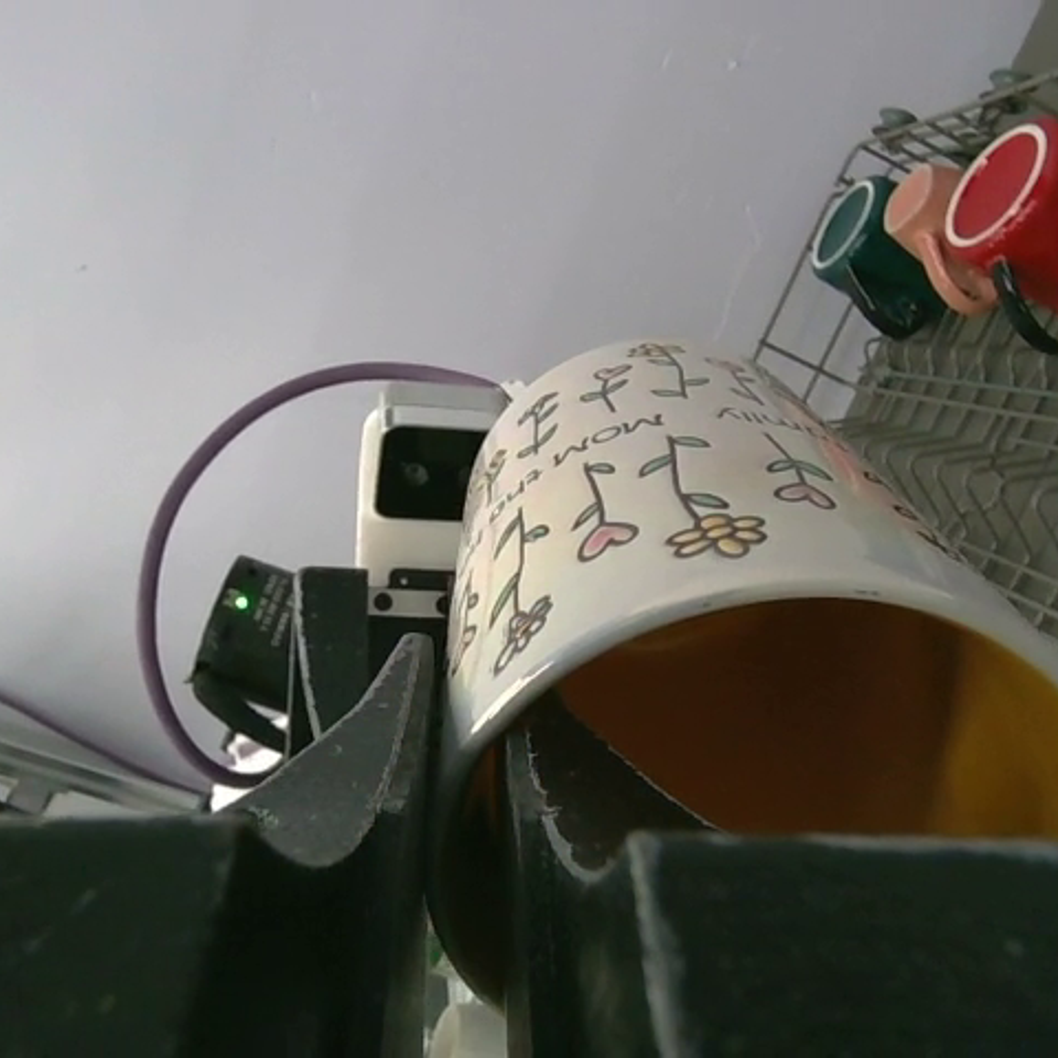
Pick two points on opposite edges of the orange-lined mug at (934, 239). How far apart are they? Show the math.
True size: about 9.6 cm
Edges: (914, 170), (955, 309)
Size in pixels = sqrt((955 - 914)^2 + (309 - 170)^2) = 145 px
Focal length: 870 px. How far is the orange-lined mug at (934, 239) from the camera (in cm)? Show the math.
Depth = focal length * true size / size in pixels = 870 * 9.6 / 145 = 57.6 cm
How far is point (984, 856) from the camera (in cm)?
3.3
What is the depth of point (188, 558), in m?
0.78
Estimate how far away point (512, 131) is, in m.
0.71
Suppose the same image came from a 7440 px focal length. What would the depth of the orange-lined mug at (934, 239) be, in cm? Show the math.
Depth = focal length * true size / size in pixels = 7440 * 9.6 / 145 = 492.6 cm
